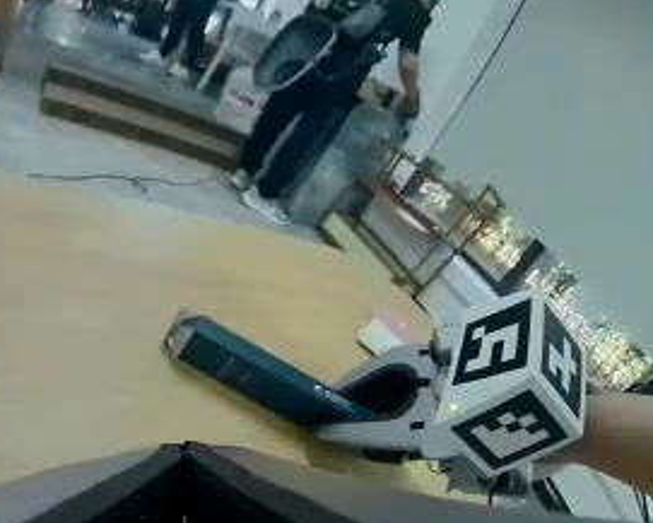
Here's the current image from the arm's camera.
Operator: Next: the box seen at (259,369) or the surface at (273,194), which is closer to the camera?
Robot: That would be the box seen at (259,369).
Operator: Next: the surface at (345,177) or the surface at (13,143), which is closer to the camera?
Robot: That would be the surface at (13,143).
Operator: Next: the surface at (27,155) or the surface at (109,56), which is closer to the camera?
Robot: That would be the surface at (27,155).
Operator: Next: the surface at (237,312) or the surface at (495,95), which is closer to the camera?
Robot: That would be the surface at (237,312).
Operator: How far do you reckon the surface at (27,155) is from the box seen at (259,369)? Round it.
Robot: approx 1.4m
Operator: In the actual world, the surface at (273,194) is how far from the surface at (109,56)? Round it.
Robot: Around 1.7m.
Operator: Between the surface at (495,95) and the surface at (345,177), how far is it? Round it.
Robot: I'd say 1.0m.
